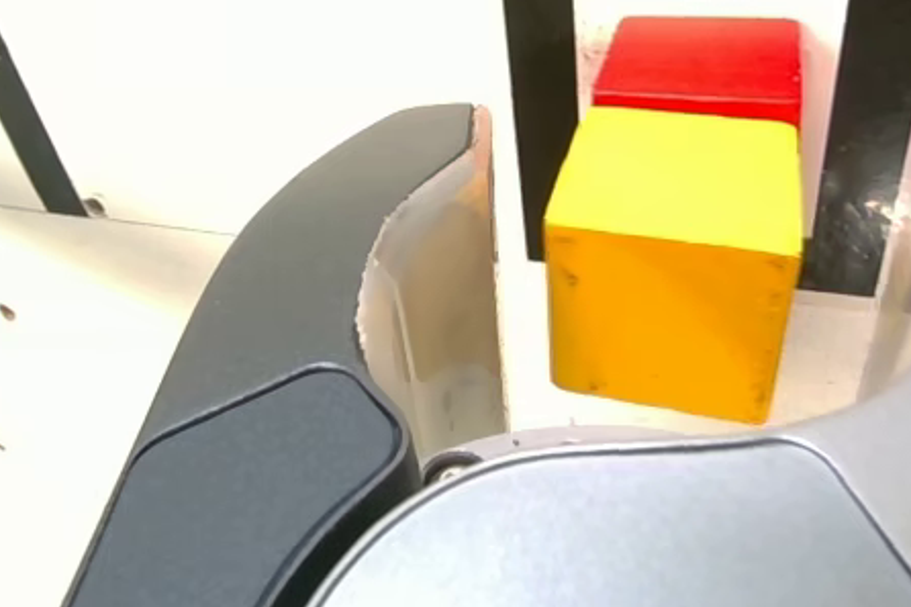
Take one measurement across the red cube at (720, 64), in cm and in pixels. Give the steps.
True size ≈ 4.0 cm
Endpoints: (607, 54), (802, 72)
Size in the image = √((802 - 607)² + (72 - 54)²) = 196 px
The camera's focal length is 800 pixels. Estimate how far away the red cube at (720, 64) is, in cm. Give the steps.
Distance = focal length · true size / size in the image = 800 · 4.0 / 196 = 16.3 cm
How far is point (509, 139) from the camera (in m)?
0.222
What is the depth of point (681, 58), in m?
0.169
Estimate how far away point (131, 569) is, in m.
0.061
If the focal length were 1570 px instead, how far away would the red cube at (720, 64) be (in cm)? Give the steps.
Distance = focal length · true size / size in the image = 1570 · 4.0 / 196 = 32.0 cm
